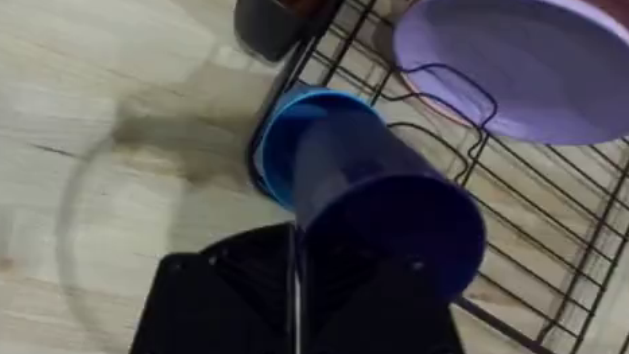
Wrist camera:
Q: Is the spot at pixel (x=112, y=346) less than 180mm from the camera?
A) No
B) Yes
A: A) No
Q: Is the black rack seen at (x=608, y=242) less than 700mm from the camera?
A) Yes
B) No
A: A) Yes
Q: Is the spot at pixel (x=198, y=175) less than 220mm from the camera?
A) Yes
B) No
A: B) No
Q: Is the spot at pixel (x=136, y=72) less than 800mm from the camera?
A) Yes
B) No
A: A) Yes
